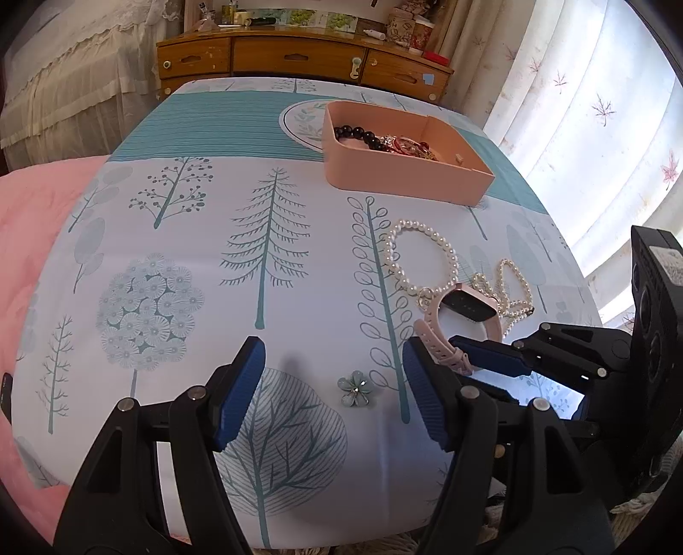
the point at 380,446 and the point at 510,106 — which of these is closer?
the point at 380,446

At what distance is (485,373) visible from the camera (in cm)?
16.0

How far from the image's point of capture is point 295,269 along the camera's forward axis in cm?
18.3

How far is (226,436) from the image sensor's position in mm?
64

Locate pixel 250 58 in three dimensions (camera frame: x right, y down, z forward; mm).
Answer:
(-317, -788, 712)

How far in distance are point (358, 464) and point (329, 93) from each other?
0.521m

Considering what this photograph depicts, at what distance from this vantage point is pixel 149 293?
0.151 metres

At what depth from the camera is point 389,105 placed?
16.62 inches

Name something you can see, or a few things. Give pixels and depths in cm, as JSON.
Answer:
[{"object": "flower brooch", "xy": [356, 388], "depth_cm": 14.4}]

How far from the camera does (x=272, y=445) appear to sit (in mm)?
117

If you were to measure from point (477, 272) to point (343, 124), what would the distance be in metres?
0.236

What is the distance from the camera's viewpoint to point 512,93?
1.672 ft

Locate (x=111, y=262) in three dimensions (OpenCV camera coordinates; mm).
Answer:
(-181, -4, 155)

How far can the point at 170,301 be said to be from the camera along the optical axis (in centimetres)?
15.2

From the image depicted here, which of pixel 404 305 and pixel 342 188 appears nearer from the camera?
pixel 404 305

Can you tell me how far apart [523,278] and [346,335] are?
19.8 centimetres

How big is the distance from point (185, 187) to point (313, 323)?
177 millimetres

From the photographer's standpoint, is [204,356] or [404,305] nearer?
[204,356]
